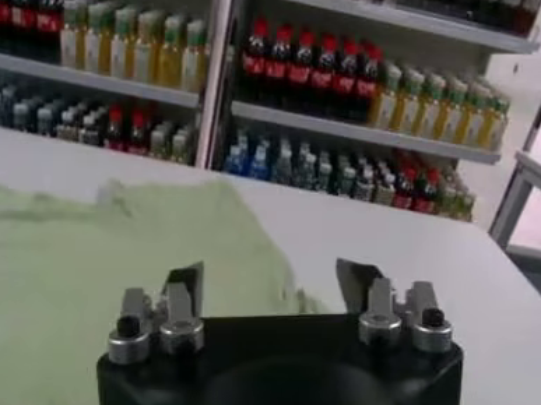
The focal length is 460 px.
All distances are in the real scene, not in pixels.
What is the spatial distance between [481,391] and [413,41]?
5.046 feet

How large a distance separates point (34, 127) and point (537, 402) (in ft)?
5.065

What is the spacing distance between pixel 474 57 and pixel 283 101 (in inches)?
31.53

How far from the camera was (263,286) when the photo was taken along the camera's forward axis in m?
0.425

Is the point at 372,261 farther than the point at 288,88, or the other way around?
the point at 288,88

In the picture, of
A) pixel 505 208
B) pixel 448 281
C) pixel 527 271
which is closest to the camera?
pixel 448 281

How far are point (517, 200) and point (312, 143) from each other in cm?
70.8

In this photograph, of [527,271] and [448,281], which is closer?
[448,281]

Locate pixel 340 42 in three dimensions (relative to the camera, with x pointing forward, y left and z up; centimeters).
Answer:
(144.9, -22.4, 50.9)

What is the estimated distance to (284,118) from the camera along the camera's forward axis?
142.7 cm

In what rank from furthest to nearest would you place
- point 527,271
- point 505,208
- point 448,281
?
1. point 527,271
2. point 505,208
3. point 448,281

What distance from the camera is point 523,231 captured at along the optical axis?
7.480ft

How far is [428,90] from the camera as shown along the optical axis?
141.0 cm

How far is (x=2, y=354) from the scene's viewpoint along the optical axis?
29.8 centimetres

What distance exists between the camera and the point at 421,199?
4.970ft

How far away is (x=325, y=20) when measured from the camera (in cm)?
160.8

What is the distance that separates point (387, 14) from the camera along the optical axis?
51.97 inches

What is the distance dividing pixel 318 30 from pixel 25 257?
143.0 cm

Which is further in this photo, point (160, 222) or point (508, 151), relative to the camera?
point (508, 151)

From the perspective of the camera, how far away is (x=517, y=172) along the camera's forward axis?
4.275ft

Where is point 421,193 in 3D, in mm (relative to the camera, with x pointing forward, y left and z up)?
(1508, -503, 30)

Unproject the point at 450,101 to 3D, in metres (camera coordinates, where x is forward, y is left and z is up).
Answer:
(1.417, -0.567, 0.318)

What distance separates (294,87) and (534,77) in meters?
0.742
